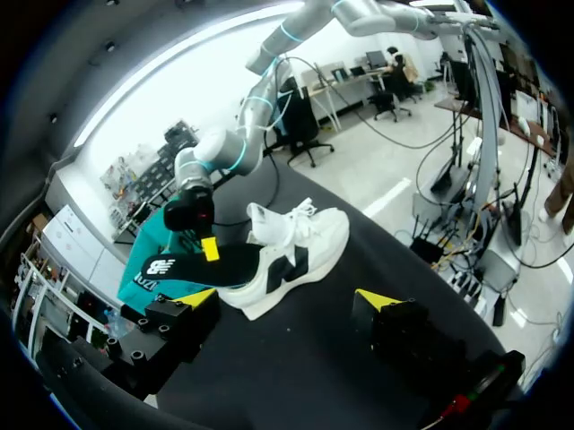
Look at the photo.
Along the camera's viewing axis, the spot at x=375, y=89 is 8.4 feet out.
Relative to the camera, the spot at x=173, y=294 sits at a depth of 1.4 feet.
Seen from the camera, the spot at x=239, y=98 lies at a depth of 8.4 feet.
Along the camera's viewing axis, the spot at x=422, y=90 is 8.8 feet out.
From the lens, the spot at x=202, y=78 is about 7.0 feet away.
In this photo, of the spot at x=400, y=282 and the spot at x=386, y=167, the one closer to the camera is the spot at x=400, y=282.
The straight-line distance between the spot at x=375, y=89 and the spot at x=386, y=167 is 7.0 feet.
